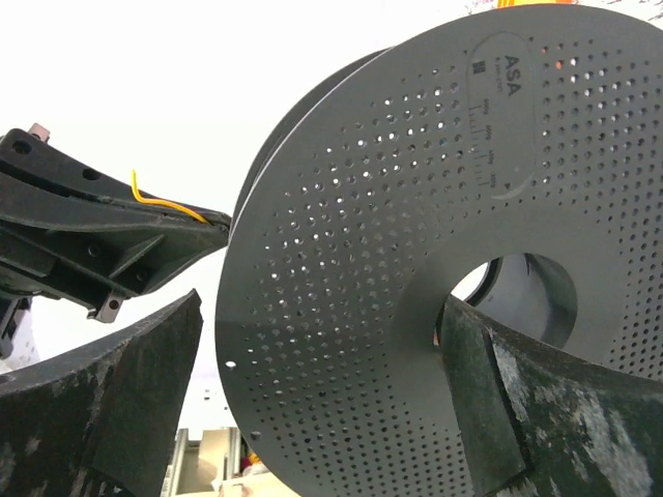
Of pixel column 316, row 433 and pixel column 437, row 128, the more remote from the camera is pixel column 316, row 433.
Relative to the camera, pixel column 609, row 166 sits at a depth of 5.0in.
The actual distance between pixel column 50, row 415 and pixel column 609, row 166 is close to 6.3in.
